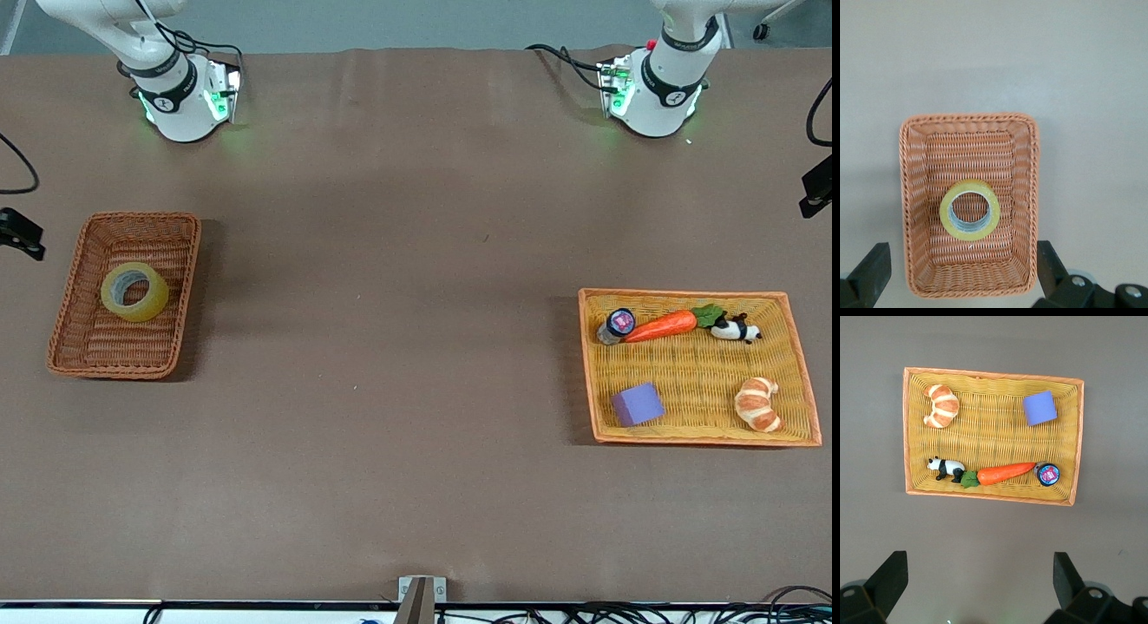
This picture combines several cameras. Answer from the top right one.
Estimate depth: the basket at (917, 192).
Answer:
46.0 cm
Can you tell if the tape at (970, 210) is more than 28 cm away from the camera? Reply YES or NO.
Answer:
YES
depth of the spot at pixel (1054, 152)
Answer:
50.0 cm
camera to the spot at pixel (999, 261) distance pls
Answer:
51.0 cm
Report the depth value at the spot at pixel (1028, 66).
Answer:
48.0 cm
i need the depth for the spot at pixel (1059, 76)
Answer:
48.7 cm
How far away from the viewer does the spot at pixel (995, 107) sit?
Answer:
48.3 cm
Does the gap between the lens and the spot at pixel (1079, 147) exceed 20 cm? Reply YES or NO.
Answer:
YES
